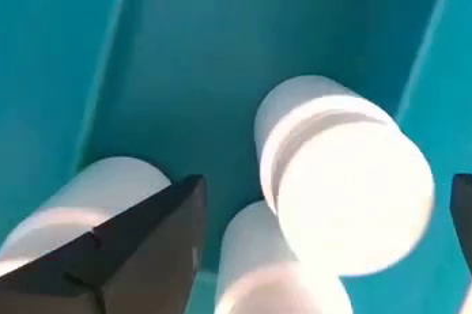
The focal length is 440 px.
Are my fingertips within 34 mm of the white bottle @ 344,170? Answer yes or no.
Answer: yes
